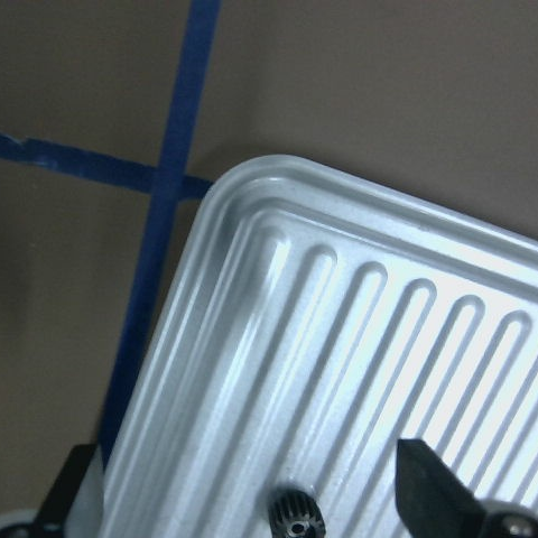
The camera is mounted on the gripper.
<question>In the camera's picture, would you move the gripper up or down to point at the small dark toothed bearing gear @ x=295, y=519?</question>
<answer>Down.</answer>
<question>What is the remaining forward travel for the fingers to reach the small dark toothed bearing gear @ x=295, y=519 in centimetres? Round it.</question>
<answer>Around 4 cm.</answer>
<question>Relative to my fingertips, how far to the side is the small dark toothed bearing gear @ x=295, y=519 in centimetres? Round it.</question>
<answer>2 cm to the right.</answer>
